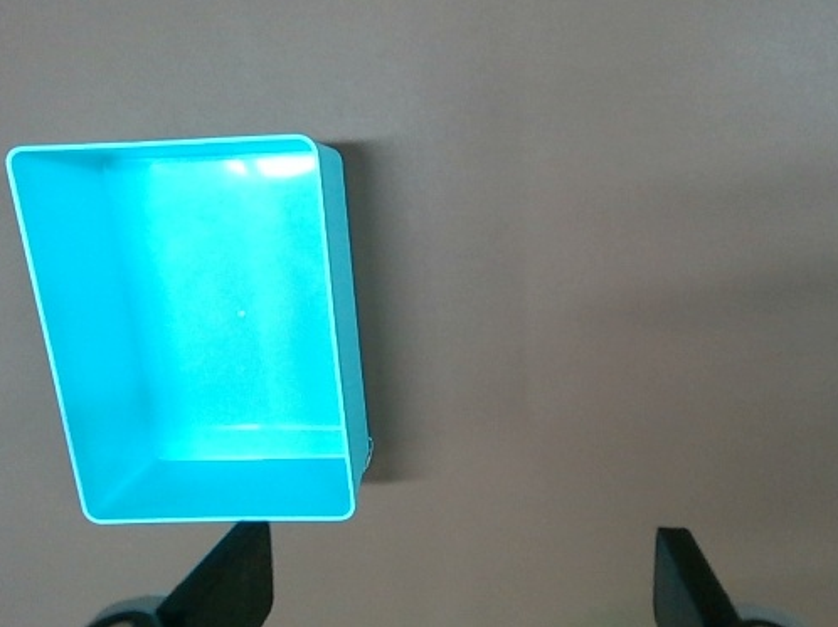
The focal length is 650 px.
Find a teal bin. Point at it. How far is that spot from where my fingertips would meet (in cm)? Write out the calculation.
Where the fingertips would meet: at (464, 564), depth: about 16.4 cm
Teal bin: at (190, 259), depth: about 60.8 cm
Ahead = object depth - fingertip depth = 60.8 - 16.4 = 44.4 cm
Right of the fingertips: about -28.4 cm
Down from the fingertips: about -11.7 cm
Straight-line distance = sqrt(ahead^2 + right^2 + down^2) = sqrt(44.4^2 + (-28.4)^2 + (-11.7)^2) = 54.0 cm
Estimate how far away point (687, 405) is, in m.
0.634
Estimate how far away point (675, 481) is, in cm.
65.4
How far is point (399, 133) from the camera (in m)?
0.575
